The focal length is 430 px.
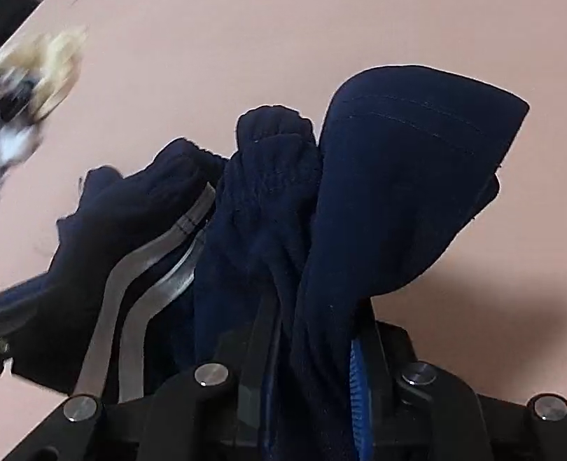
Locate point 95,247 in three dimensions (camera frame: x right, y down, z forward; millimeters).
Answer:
(-74, 8, 158)

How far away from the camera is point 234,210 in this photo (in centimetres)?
14.8

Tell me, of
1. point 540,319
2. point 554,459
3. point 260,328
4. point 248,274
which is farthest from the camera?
point 540,319

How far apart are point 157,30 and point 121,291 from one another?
1.735 ft

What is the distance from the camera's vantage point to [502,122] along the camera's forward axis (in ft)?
0.334

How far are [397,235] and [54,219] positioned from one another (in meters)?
0.436

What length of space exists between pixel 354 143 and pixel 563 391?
0.600ft

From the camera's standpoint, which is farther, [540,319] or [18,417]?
[18,417]

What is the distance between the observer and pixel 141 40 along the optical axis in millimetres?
569

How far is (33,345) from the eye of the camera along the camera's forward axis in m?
0.126

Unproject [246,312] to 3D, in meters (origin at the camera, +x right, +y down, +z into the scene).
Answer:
(-0.012, 0.026, 0.134)

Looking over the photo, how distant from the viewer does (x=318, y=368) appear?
11.6cm

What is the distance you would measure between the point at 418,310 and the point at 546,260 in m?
0.082

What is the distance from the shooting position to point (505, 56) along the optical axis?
0.295 metres

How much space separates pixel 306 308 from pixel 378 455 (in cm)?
5.3

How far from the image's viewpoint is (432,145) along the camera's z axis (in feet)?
0.355

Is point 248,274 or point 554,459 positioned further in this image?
point 248,274

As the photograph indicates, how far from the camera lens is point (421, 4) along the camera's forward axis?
14.32 inches

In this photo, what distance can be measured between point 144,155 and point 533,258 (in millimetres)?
362

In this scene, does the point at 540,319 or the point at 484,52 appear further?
the point at 484,52

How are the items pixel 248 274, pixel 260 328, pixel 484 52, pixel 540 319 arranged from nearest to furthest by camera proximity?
pixel 260 328, pixel 248 274, pixel 540 319, pixel 484 52

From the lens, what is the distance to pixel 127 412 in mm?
78

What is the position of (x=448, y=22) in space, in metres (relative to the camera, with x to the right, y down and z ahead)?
(0.150, -0.188, 0.338)
